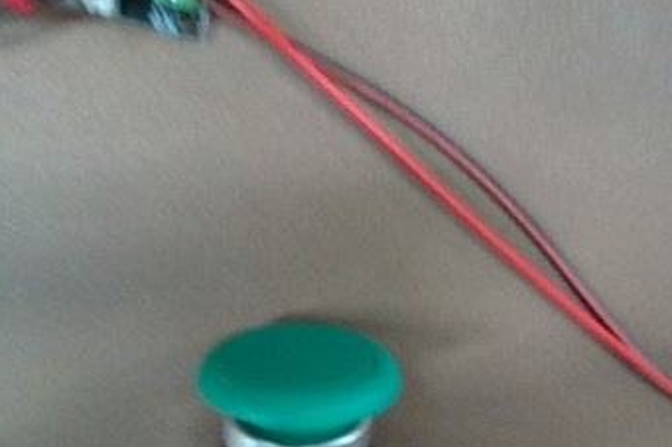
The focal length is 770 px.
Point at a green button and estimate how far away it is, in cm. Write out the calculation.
Position in the image: (300, 384)
Edge pixels: (198, 383), (401, 383)
Size in the image = 401 - 198 = 203 px
True size ≈ 3.9 cm
Distance from the camera = focal length · true size / size in the image = 770 · 3.9 / 203 = 14.8 cm
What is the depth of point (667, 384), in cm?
16.6
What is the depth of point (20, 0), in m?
0.148
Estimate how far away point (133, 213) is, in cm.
16.1
